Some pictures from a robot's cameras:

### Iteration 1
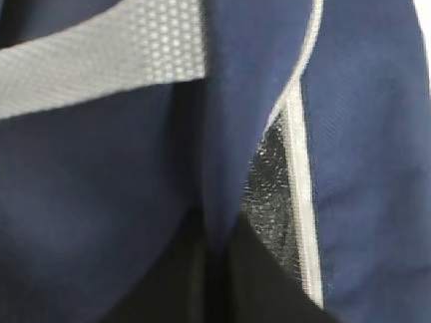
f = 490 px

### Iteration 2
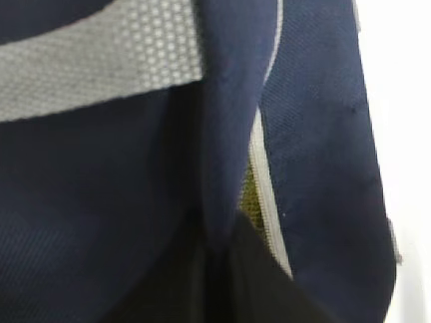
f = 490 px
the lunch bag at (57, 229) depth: 4.8 inches.
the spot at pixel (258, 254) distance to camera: 3.8 inches.
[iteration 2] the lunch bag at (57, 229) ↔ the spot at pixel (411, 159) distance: 21.4 inches.
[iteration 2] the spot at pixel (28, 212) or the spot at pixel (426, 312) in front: The spot at pixel (28, 212).
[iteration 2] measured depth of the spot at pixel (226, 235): 4.1 inches.
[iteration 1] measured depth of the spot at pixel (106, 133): 5.0 inches.
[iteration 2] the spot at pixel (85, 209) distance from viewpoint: 4.8 inches.
